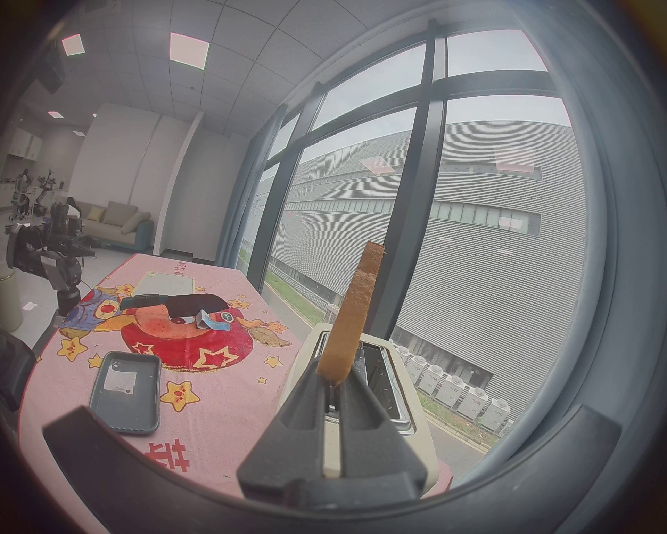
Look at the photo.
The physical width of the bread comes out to 12mm.
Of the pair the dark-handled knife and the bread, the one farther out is the dark-handled knife.
